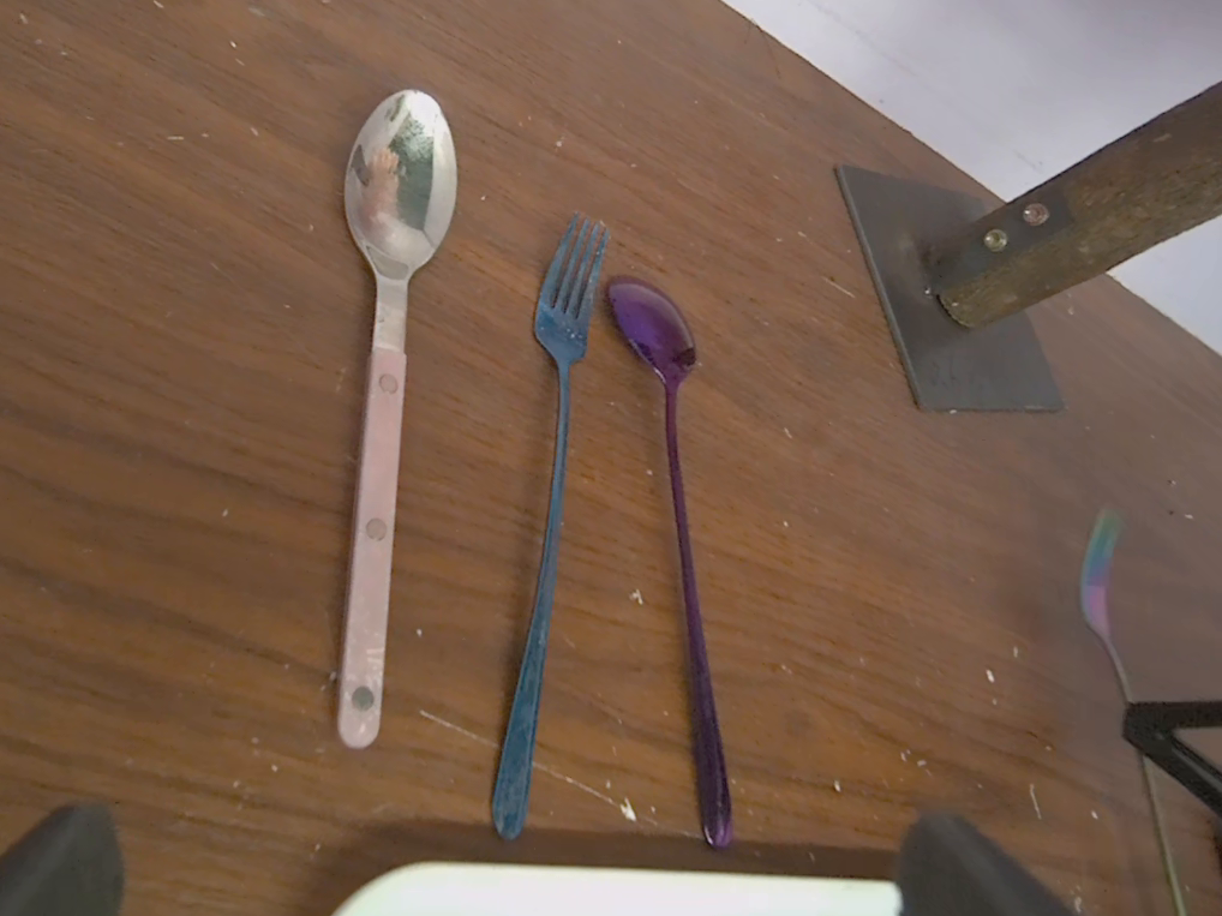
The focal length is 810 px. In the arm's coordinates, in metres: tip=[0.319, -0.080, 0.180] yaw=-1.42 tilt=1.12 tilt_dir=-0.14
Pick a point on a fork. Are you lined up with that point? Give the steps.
Fork: at (567, 294)
Spot straight below the gripper: (196, 885)
Offset right in the picture ≈ 0.111 m
Offset up in the picture ≈ 0.205 m
Picture right, in the arm's axes = (cos(yaw), sin(yaw)) = (cos(-1.42), sin(-1.42)) = (0.150, -0.989)
Picture up, in the arm's axes = (-sin(yaw), cos(yaw)) = (0.989, 0.150)
Move = offset right × picture right + offset up × picture up = 0.111 × (0.150, -0.989) + 0.205 × (0.989, 0.150) = (0.219, -0.079) m
Target = tip + move = (0.319, -0.080) + (0.219, -0.079) = (0.538, -0.159) m
Distance to move = √(0.219² + (-0.079)²) = 0.233 m
Lined up (within 0.02 m)? 0.233 ≥ 0.02, so no
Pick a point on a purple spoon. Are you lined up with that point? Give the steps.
Purple spoon: at (656, 329)
Spot straight below the gripper: (196, 885)
Offset right in the picture ≈ 0.151 m
Offset up in the picture ≈ 0.196 m
Picture right, in the arm's axes = (cos(yaw), sin(yaw)) = (cos(-1.42), sin(-1.42)) = (0.150, -0.989)
Picture up, in the arm's axes = (-sin(yaw), cos(yaw)) = (0.989, 0.150)
Move = offset right × picture right + offset up × picture up = 0.151 × (0.150, -0.989) + 0.196 × (0.989, 0.150) = (0.216, -0.120) m
Target = tip + move = (0.319, -0.080) + (0.216, -0.120) = (0.535, -0.200) m
Distance to move = √(0.216² + (-0.120)²) = 0.247 m
Lined up (within 0.02 m)? 0.247 ≥ 0.02, so no
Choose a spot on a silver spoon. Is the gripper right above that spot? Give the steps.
Silver spoon: at (399, 165)
Spot straight below the gripper: (196, 885)
Offset right in the picture ≈ 0.024 m
Offset up in the picture ≈ 0.218 m
Picture right, in the arm's axes = (cos(yaw), sin(yaw)) = (cos(-1.42), sin(-1.42)) = (0.150, -0.989)
Picture up, in the arm's axes = (-sin(yaw), cos(yaw)) = (0.989, 0.150)
Move = offset right × picture right + offset up × picture up = 0.024 × (0.150, -0.989) + 0.218 × (0.989, 0.150) = (0.219, 0.009) m
Target = tip + move = (0.319, -0.080) + (0.219, 0.009) = (0.538, -0.071) m
Distance to move = √(0.219² + 0.009²) = 0.219 m
Lined up (within 0.02 m)? 0.219 ≥ 0.02, so no
